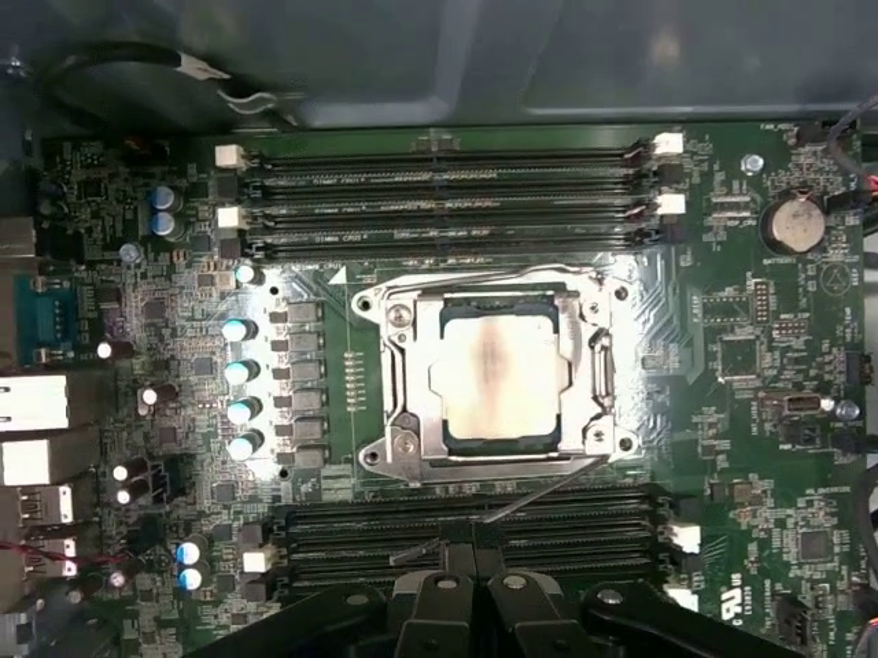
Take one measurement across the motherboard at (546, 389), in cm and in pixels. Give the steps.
True size ≈ 28.3 cm
Edges: (114, 390), (863, 389)
Size in the image = √((863 − 114)² + (390 − 389)²) = 749 px
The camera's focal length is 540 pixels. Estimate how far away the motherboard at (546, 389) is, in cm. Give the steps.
Distance = focal length × true size / size in the image = 540 × 28.3 / 749 = 20.4 cm
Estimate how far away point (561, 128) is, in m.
0.199
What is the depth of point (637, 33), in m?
0.143
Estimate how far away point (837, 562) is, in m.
0.211
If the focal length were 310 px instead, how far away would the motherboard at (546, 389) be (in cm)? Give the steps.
Distance = focal length × true size / size in the image = 310 × 28.3 / 749 = 11.7 cm
